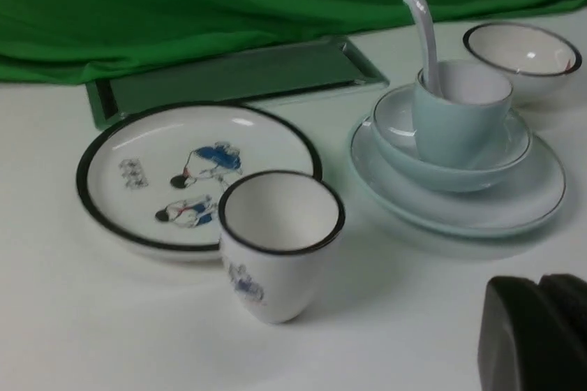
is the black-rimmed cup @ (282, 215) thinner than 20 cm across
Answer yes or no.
yes

